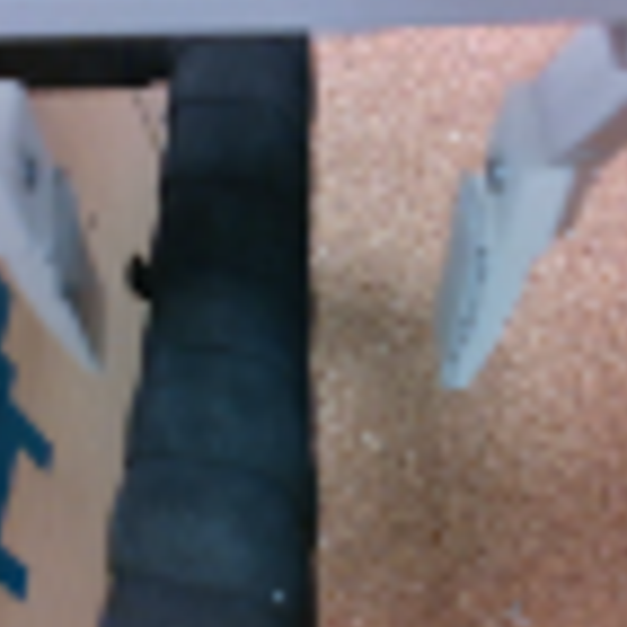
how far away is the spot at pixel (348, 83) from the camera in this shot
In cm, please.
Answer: Around 38.3 cm.
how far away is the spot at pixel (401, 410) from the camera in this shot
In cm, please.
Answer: Around 29.9 cm.
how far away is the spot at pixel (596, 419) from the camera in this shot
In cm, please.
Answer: Around 29.0 cm.
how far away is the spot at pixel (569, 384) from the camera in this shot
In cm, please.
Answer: Around 29.9 cm.
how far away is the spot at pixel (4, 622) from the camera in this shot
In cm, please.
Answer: Around 13.3 cm.
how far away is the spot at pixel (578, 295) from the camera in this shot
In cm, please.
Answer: Around 31.7 cm.
